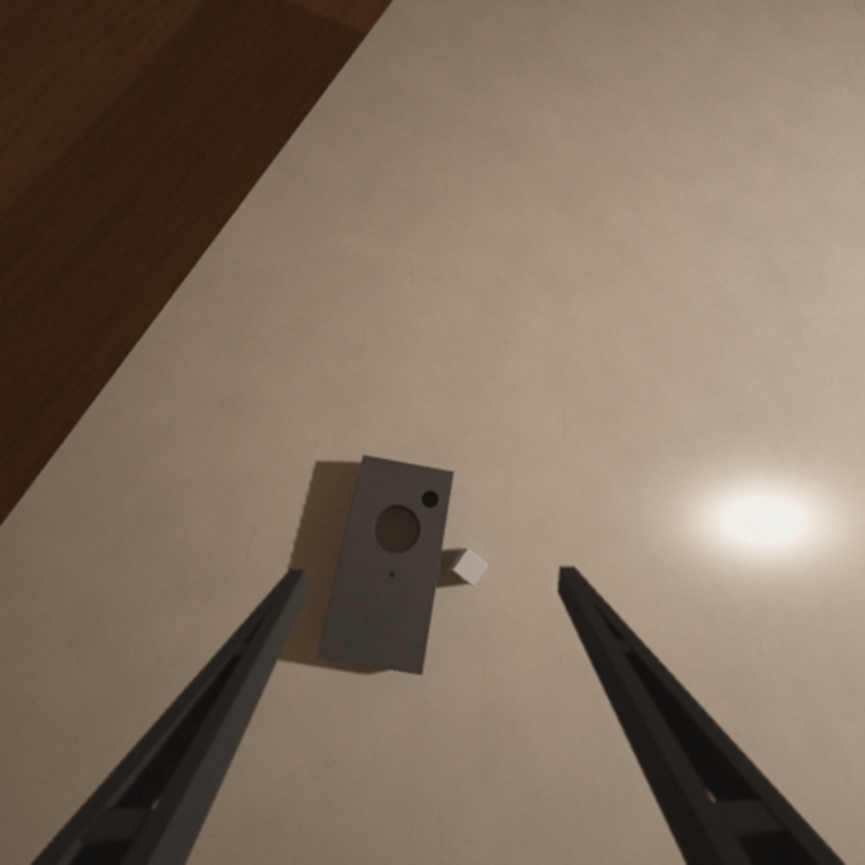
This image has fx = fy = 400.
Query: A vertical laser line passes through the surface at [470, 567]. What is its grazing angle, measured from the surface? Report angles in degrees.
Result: 90
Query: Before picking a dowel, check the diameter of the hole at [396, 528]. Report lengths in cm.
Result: 4
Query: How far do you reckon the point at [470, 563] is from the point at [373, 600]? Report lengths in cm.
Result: 9
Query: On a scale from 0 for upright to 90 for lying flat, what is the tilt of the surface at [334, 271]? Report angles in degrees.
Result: 90
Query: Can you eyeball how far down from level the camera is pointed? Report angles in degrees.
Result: 73
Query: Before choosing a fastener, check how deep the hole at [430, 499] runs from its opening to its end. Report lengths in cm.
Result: 2
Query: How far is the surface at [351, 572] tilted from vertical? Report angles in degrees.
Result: 90
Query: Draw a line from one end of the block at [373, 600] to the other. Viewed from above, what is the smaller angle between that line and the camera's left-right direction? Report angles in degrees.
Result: 80
